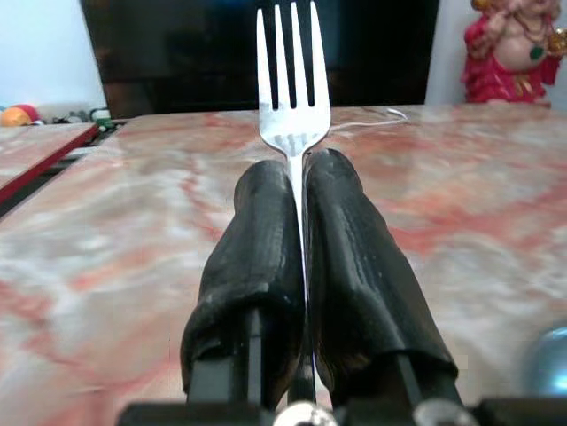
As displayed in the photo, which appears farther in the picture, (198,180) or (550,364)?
(198,180)

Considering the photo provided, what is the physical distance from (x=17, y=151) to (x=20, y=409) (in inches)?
24.23

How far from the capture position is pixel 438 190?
0.438 meters

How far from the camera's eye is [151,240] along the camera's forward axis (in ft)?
1.167

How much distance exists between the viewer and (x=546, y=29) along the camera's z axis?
1.134 m

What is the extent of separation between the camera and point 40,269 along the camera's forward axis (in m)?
0.321

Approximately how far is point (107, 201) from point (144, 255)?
14.8 cm

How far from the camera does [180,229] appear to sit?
1.228 feet

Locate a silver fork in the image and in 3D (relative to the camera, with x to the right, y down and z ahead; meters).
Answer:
(295, 126), at (0.005, -0.027, 0.114)

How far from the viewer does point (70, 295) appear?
289 mm

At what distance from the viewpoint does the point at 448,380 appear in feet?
0.219

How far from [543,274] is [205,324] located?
1.072 feet

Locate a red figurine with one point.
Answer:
(514, 45)

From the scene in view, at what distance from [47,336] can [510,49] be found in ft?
4.586

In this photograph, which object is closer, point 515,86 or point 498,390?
point 498,390

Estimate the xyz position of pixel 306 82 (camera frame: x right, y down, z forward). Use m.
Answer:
(0.009, -0.044, 0.122)

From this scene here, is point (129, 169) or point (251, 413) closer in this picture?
point (251, 413)

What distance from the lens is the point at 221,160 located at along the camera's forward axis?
1.803 feet

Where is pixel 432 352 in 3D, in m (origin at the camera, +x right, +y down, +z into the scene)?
(0.028, 0.027, 0.066)
